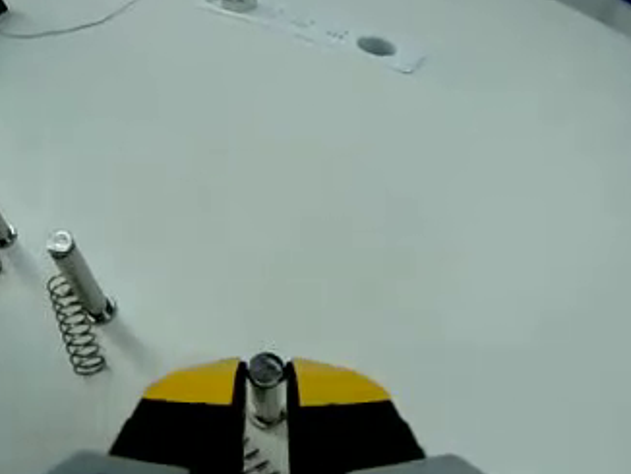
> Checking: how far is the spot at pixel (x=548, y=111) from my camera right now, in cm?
34.5 cm, roughly.
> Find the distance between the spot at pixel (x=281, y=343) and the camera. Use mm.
Roughly 186 mm.
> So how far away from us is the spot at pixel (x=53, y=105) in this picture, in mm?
Roughly 274 mm from the viewpoint.
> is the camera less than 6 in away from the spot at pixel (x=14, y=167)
No.
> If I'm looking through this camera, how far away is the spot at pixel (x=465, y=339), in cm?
I'd estimate 19.6 cm.
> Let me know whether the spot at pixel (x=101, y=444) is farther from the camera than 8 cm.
Yes.
